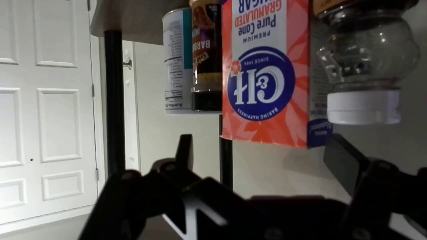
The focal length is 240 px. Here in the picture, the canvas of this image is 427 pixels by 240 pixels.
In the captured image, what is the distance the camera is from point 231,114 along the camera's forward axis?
9.02 inches

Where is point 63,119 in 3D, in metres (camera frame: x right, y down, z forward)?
(-1.266, -0.011, 2.047)

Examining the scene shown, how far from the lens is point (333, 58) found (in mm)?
146

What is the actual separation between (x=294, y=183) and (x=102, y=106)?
2.042m

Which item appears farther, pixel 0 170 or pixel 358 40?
pixel 0 170

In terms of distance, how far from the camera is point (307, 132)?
6.72 inches

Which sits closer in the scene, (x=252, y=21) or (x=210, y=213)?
(x=210, y=213)

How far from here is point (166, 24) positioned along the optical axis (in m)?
0.334

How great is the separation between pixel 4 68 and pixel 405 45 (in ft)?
7.892

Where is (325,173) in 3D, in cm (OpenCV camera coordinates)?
(22.5, 10.7, 49.9)

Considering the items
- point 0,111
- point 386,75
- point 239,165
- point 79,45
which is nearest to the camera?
point 386,75

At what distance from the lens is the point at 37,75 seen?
193.6cm

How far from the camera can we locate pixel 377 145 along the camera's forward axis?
0.417 meters

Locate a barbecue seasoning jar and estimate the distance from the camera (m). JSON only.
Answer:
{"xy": [206, 56], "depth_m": 0.263}

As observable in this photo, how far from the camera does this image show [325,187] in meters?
0.502

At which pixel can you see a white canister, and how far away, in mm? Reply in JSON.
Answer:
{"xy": [177, 63], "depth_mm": 318}

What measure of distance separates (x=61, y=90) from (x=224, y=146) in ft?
6.577

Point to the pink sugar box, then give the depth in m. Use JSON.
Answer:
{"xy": [267, 73], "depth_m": 0.195}

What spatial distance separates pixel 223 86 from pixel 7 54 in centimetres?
227.7

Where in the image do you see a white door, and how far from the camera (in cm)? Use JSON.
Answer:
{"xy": [60, 83], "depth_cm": 202.2}

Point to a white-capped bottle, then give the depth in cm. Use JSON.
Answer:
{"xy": [365, 66], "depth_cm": 13.7}

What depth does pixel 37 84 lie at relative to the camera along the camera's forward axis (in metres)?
1.939
